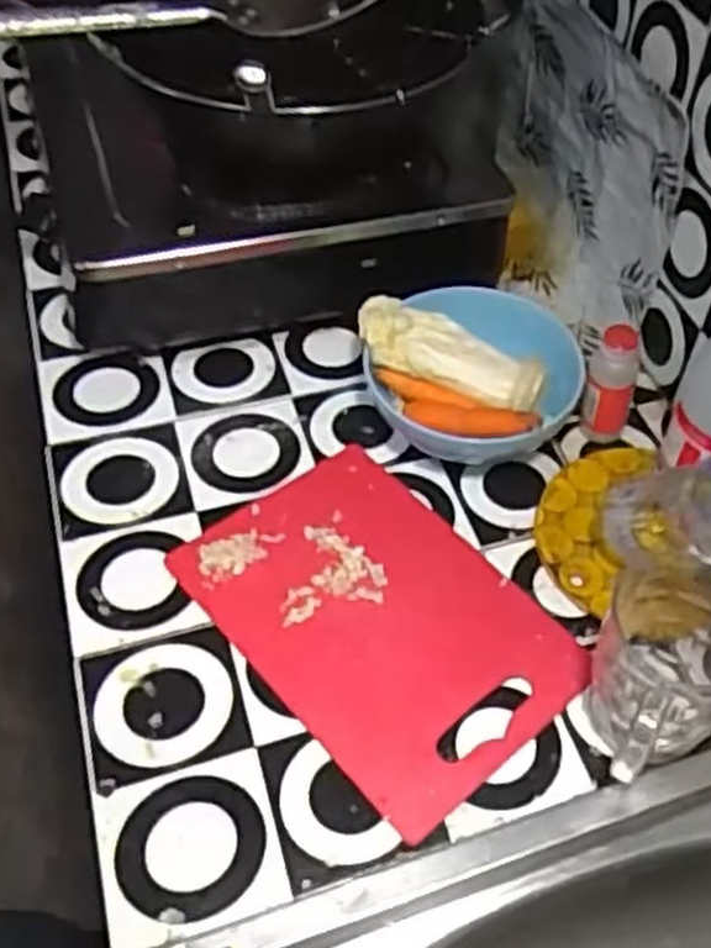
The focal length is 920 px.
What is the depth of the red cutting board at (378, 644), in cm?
64.6
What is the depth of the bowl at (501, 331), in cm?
73.7
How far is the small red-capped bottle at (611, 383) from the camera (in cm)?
72.1
